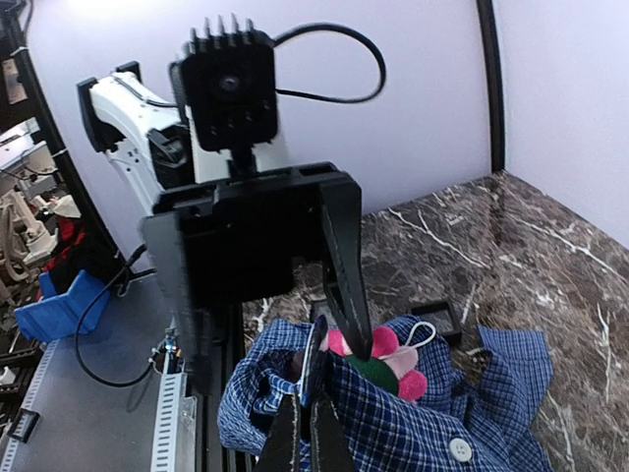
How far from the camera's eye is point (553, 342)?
357 mm

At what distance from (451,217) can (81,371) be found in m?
0.819

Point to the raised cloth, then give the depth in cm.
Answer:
(472, 413), 30.8 cm

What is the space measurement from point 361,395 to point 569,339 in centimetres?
43.0

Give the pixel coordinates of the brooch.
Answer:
(390, 362)

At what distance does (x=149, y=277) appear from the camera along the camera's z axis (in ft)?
2.484

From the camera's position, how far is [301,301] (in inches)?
22.39

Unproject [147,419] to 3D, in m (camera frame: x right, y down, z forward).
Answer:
(-0.237, 0.274, 0.417)

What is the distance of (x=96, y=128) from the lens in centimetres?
39.2

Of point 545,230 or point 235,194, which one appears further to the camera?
point 545,230

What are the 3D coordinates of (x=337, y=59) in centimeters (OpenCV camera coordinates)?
(6.5, -36.3, 62.3)

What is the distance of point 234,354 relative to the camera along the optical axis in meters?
0.500

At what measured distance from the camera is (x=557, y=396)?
29.6 cm

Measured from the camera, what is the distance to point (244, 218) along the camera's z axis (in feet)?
0.535

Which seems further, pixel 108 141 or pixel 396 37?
pixel 396 37

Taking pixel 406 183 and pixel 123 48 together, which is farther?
pixel 406 183

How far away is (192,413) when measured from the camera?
41.5 cm

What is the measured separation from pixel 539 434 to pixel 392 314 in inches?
10.99

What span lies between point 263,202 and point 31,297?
9.044 feet

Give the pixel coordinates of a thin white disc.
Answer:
(316, 359)
